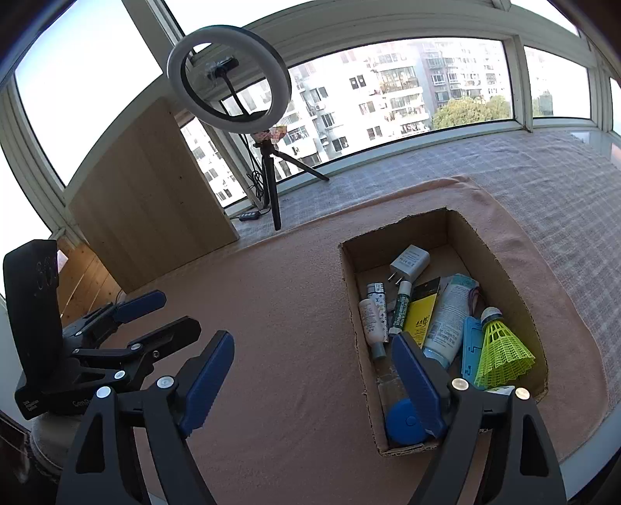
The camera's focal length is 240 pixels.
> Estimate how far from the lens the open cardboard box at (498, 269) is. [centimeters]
20.1
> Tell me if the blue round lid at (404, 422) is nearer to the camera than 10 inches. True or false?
true
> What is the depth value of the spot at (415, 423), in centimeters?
17.9
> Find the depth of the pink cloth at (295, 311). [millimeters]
355
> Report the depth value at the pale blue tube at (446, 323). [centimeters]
21.8
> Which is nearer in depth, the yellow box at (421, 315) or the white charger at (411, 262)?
yellow box
